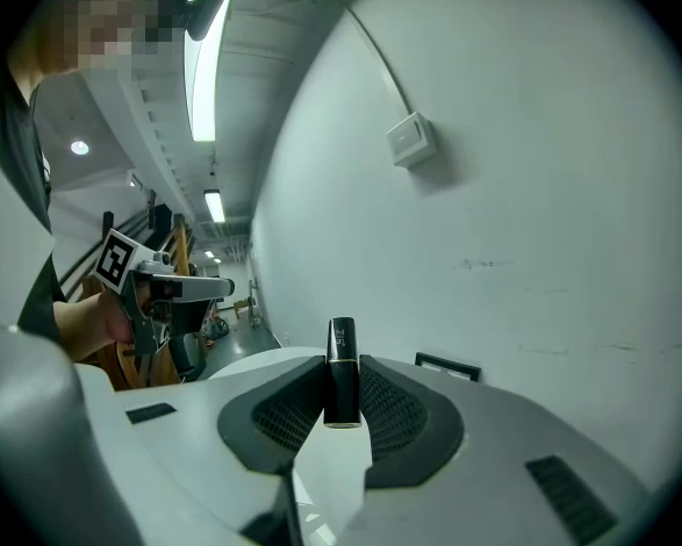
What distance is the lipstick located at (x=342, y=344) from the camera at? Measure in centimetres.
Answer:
12cm from the camera.
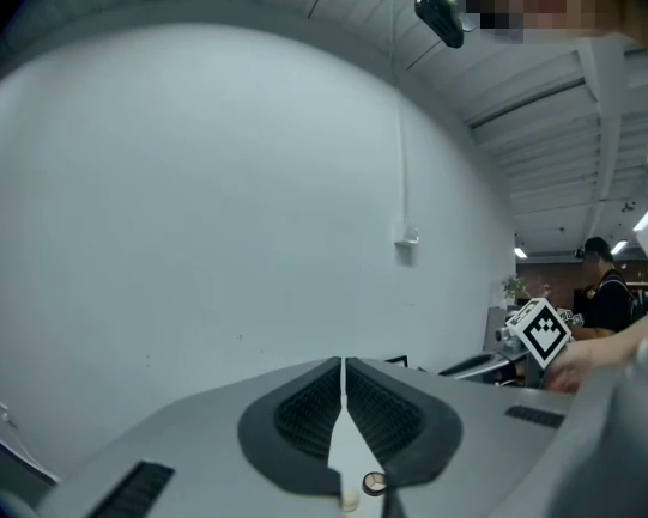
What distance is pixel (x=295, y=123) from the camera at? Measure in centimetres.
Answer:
51cm from the camera.
